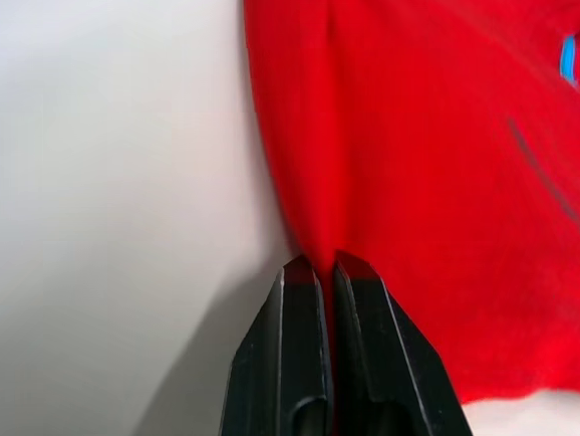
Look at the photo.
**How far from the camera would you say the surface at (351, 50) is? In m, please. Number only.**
0.126

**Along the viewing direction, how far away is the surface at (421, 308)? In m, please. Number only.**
0.102

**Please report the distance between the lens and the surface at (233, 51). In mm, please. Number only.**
122

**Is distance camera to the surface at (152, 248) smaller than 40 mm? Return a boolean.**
false

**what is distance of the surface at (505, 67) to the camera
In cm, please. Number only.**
16.7

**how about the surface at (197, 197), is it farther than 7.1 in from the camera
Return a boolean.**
false

